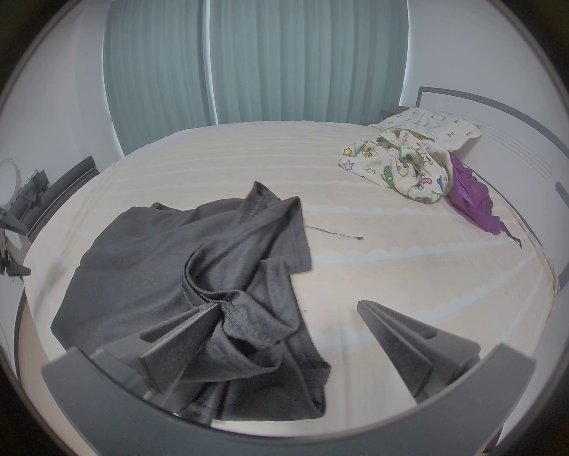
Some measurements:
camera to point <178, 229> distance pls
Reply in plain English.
14.3 centimeters from the camera.
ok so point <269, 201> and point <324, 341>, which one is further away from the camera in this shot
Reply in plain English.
It's point <269, 201>.
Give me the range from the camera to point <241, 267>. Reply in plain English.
Roughly 11.6 centimeters.
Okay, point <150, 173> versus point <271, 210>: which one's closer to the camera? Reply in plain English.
Closer: point <271, 210>
